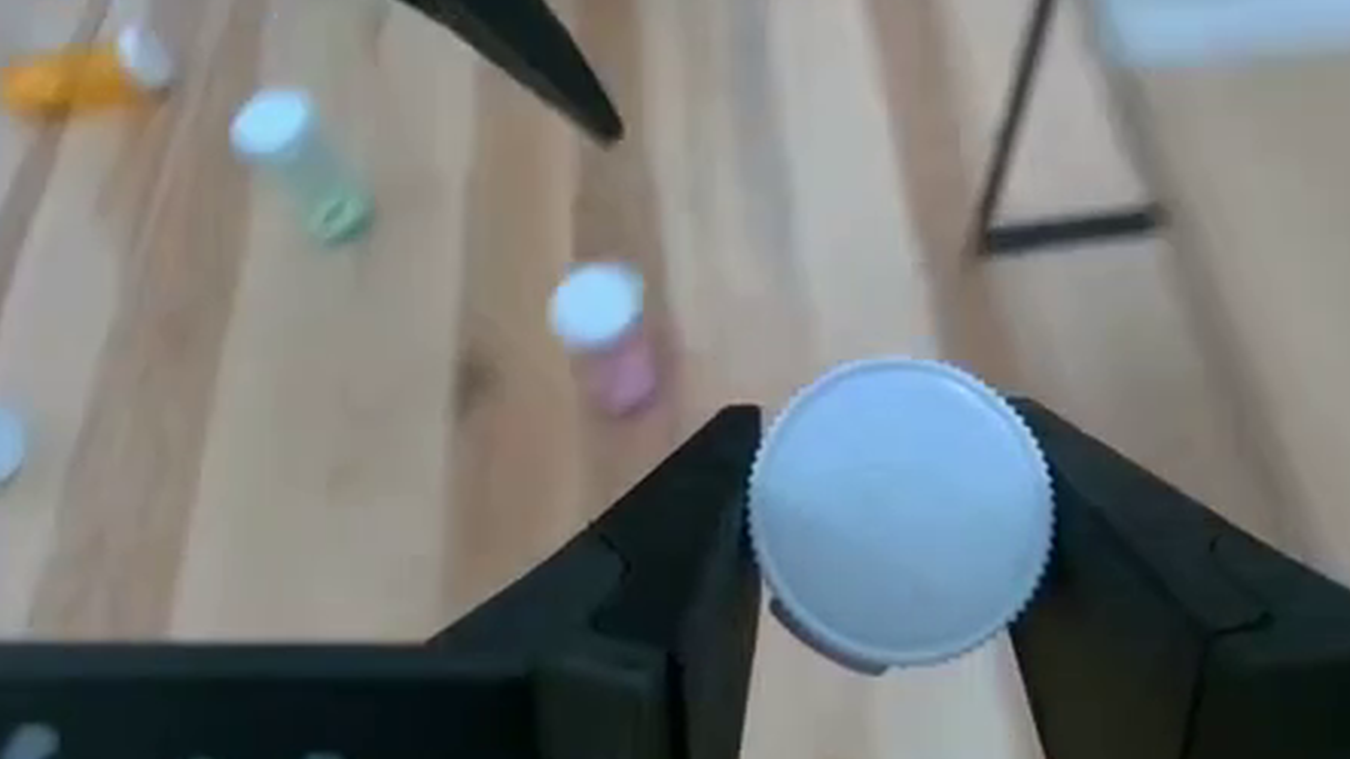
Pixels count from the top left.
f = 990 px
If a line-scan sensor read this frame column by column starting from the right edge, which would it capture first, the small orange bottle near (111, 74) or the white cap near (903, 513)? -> the white cap
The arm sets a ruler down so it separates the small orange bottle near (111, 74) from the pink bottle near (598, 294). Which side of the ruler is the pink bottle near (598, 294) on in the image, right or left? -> right
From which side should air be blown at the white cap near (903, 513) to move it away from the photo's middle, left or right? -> left
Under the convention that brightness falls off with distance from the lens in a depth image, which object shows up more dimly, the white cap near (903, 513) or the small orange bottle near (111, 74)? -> the small orange bottle
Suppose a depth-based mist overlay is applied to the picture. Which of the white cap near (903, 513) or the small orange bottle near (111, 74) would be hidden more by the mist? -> the small orange bottle
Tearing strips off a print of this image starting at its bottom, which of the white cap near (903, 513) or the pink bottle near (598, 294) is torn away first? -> the white cap
